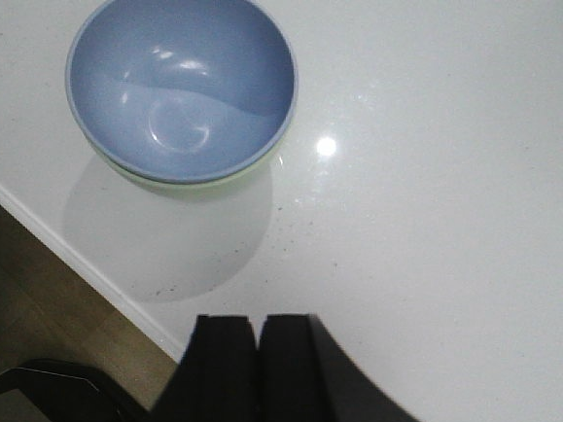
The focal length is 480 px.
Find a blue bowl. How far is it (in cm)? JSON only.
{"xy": [181, 87], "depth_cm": 34.2}
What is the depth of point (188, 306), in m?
0.304
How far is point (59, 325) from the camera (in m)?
0.991
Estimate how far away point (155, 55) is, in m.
0.330
